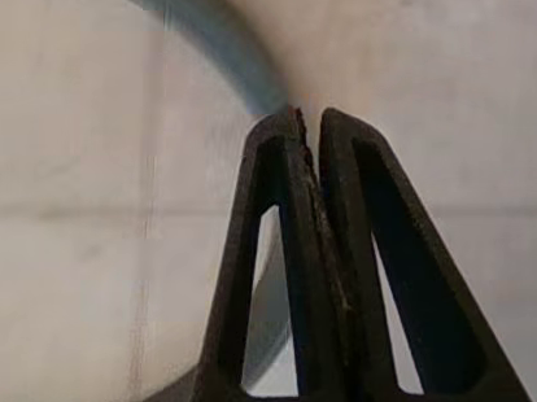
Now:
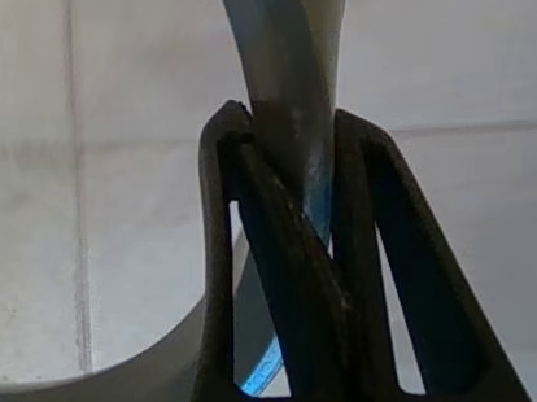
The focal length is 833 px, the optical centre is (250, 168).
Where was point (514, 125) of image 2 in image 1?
[533, 207]
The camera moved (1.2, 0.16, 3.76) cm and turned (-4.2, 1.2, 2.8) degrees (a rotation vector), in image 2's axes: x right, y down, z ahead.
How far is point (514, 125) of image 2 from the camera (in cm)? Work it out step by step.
Match in image 1: (533, 207)
Lens distortion: small
Without the rotation = (533, 207) rotated by (4.2, -1.2, -2.8) degrees = (514, 133)
Disparity in y = 133 − 125 = 8 px, too small to triangulate
Depth ≈ 31.2 cm
